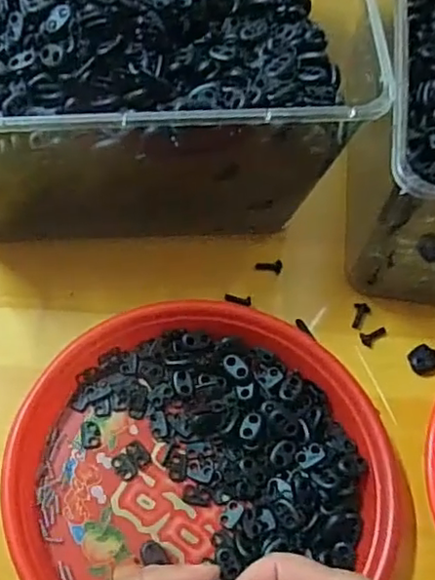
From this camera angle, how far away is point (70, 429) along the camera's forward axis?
39.6 cm

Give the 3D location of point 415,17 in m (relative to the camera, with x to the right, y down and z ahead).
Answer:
(0.148, -0.207, 0.535)

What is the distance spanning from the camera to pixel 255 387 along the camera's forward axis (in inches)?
16.11

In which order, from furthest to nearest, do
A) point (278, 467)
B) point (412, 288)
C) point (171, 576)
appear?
1. point (412, 288)
2. point (278, 467)
3. point (171, 576)

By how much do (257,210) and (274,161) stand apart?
0.039 meters

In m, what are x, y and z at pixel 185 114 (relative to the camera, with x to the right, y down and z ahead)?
(-0.020, -0.095, 0.355)

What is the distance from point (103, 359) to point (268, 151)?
0.196 metres

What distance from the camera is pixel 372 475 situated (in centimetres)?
39.1

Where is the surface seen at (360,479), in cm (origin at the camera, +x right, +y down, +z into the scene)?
(9.0, 12.3, 39.5)

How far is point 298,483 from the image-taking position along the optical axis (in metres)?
0.377

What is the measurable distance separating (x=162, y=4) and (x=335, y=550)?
376 mm

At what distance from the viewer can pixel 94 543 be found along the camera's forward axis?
36.2 cm

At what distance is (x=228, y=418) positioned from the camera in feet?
1.326

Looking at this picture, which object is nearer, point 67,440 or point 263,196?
point 67,440

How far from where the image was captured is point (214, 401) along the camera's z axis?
0.410 metres

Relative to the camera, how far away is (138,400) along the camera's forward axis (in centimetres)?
40.9

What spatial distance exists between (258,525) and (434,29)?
1.327ft

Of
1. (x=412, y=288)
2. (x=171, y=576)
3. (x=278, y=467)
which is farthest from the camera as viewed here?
(x=412, y=288)

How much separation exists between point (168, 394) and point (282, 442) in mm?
81

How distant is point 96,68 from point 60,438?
0.237 meters

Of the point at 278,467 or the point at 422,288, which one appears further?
the point at 422,288

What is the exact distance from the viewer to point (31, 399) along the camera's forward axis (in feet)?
1.229

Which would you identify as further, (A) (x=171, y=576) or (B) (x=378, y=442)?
(B) (x=378, y=442)
